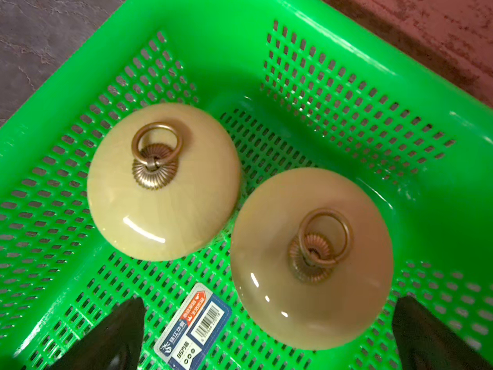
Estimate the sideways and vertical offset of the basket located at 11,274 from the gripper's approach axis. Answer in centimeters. Left by 16.4 cm / down by 4.7 cm.
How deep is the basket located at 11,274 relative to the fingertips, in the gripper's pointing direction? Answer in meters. 0.059 m.
